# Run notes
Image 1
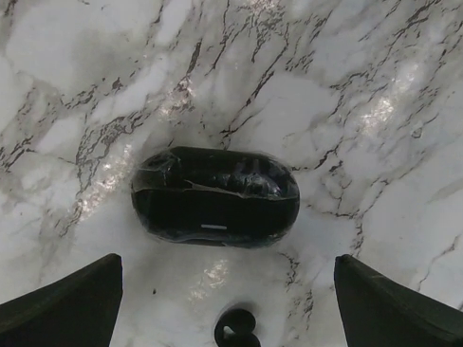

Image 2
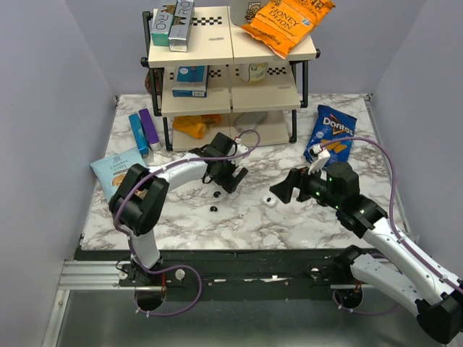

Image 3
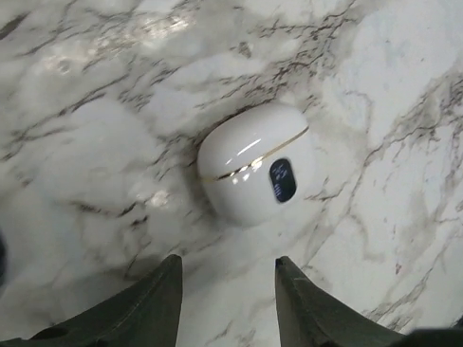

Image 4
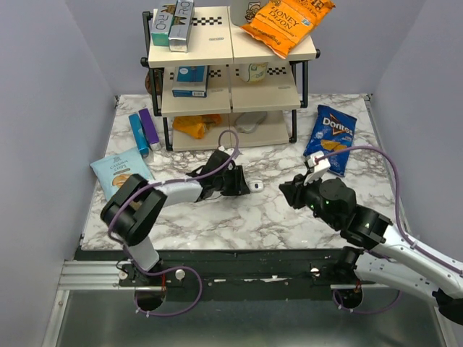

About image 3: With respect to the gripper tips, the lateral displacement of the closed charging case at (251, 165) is 0.009 m to the right.
